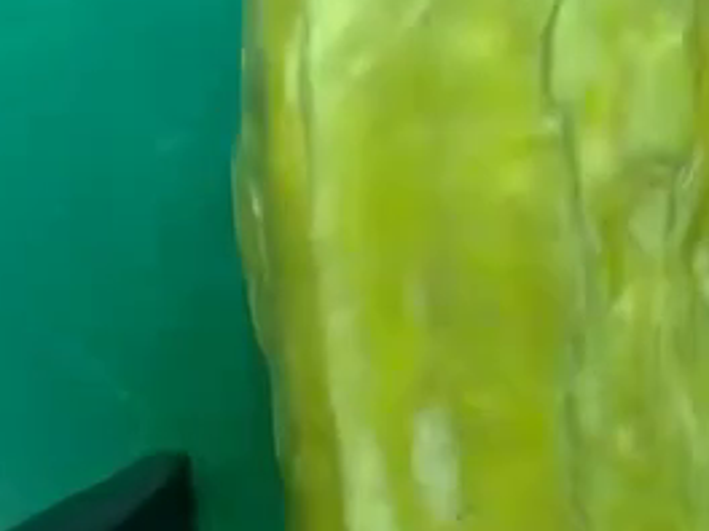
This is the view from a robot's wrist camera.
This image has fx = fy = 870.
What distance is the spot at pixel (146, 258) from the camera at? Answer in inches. Roughly 4.5 in from the viewpoint.
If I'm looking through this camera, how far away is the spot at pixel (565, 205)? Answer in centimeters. I'd estimate 6.6 cm.
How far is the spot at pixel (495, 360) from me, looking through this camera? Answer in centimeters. Approximately 6.5 cm.
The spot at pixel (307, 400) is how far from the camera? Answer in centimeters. Somewhere near 6.7 cm.
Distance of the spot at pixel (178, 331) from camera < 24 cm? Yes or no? yes
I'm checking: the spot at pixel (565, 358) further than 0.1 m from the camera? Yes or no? no
